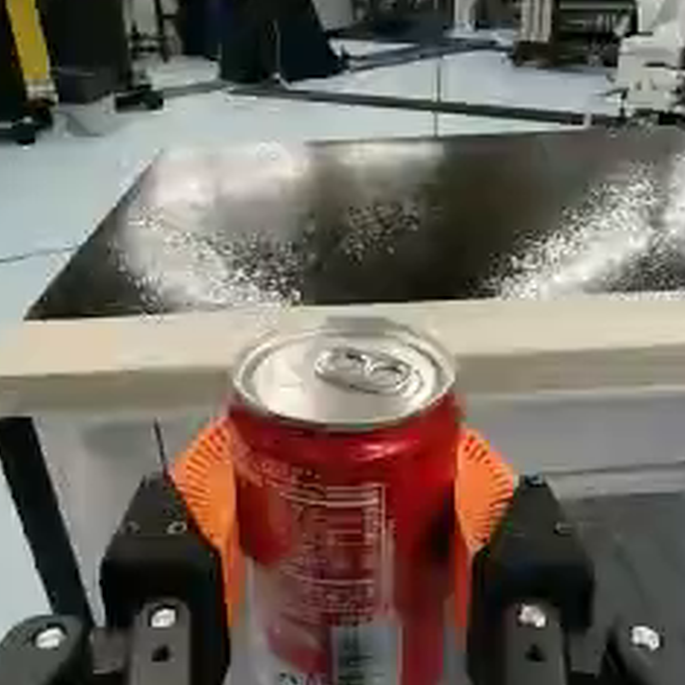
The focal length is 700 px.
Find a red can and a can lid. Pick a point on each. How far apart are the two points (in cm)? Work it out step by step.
Red can: pixel (357, 496), depth ≈ 15.3 cm
Can lid: pixel (357, 374), depth ≈ 17.2 cm
Gap in the image plane ≈ 2.6 cm
Depth gap = 17.2 - 15.3 = 1.9 cm
Distance = √(gap in the image plane² + depth gap²) = √(2.6² + 1.9²) = 3.2 cm
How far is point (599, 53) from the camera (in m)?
5.729
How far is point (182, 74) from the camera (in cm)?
616.7
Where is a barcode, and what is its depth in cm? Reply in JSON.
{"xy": [362, 648], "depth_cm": 18.1}
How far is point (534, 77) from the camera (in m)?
5.419
